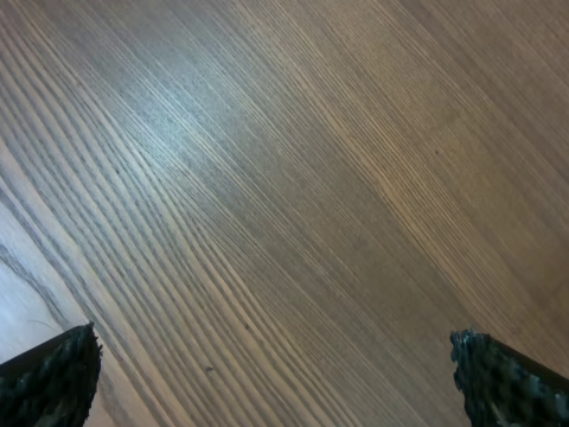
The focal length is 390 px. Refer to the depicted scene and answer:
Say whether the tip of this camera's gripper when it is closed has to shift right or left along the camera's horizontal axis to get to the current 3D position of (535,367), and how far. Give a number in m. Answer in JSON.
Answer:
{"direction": "right", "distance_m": 0.051}

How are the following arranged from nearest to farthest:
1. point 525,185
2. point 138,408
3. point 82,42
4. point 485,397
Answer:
point 485,397 < point 138,408 < point 82,42 < point 525,185

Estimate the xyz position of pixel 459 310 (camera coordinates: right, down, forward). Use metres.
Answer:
(0.135, 0.075, 0.295)

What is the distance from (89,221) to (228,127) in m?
0.117

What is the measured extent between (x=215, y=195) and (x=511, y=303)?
0.247 m

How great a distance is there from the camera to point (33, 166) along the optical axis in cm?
26.2

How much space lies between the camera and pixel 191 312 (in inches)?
10.44

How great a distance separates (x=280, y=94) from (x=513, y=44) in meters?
0.217

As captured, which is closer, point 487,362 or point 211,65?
point 487,362

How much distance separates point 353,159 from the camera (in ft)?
0.975

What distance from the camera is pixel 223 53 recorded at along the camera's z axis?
0.292m

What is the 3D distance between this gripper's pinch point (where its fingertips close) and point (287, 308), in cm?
18.3

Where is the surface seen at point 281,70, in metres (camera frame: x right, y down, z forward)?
(-0.002, -0.110, 0.298)

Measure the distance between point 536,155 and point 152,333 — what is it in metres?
0.337

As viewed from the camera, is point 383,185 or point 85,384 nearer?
point 85,384

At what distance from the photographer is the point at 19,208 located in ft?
0.843

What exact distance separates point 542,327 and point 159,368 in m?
0.295

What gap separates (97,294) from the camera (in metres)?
0.258

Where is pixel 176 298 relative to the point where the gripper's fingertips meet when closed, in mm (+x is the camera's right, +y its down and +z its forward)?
(-74, 24, 170)

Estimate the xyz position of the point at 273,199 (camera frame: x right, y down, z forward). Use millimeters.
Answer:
(-8, -10, 284)

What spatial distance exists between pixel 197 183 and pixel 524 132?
10.87 inches

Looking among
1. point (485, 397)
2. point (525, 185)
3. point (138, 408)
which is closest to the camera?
point (485, 397)

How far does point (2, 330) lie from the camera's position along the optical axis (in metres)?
0.247

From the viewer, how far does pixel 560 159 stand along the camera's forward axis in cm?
32.7

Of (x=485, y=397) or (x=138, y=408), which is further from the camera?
(x=138, y=408)

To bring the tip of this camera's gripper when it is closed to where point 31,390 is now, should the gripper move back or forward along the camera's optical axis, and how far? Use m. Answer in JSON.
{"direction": "back", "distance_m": 0.026}

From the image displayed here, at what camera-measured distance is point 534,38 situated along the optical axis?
33.9 cm
